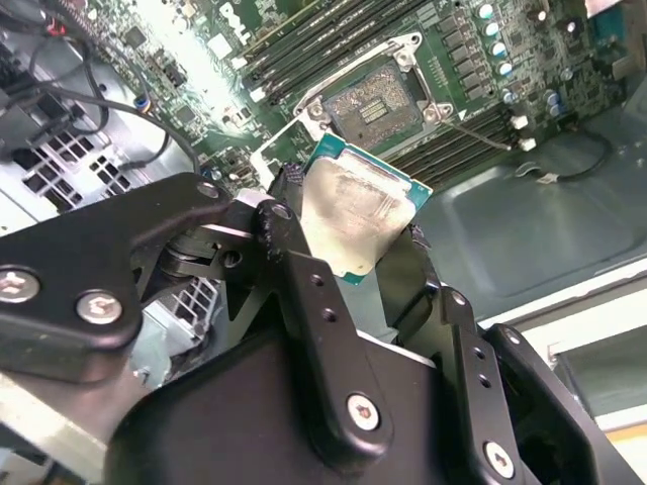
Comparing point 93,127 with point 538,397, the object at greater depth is point 93,127.
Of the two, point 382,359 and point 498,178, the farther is point 498,178.
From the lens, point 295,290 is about 8.1 centimetres away.
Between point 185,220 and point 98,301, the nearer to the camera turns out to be point 98,301.
